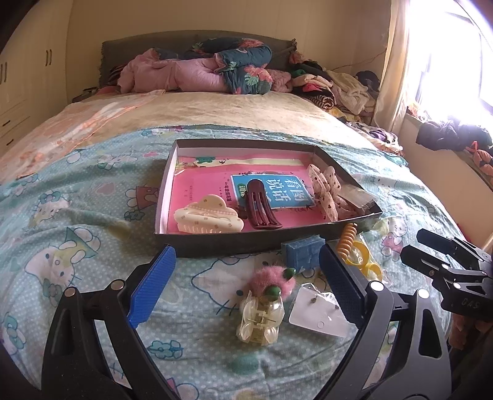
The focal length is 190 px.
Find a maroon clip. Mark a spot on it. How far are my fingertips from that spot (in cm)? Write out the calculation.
Where the fingertips would meet: pixel (245, 245), depth ≈ 13.1 cm
Maroon clip: pixel (260, 206), depth ≈ 23.7 cm
Forward = object depth − fingertip depth = 23.7 − 13.1 = 10.6 cm
Right of the fingertips ≈ 1.9 cm
Down from the fingertips ≈ -2.1 cm
Total distance = √(forward² + right² + down²) = √(10.6² + 1.9² + (-2.1)²) = 11.0 cm
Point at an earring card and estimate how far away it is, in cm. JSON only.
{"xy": [320, 311], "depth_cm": 14.4}
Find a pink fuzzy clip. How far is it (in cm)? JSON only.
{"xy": [271, 282], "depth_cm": 14.9}
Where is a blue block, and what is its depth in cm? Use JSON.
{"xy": [303, 252], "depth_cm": 17.4}
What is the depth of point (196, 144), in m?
0.340
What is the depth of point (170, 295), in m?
0.145
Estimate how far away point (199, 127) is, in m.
0.473
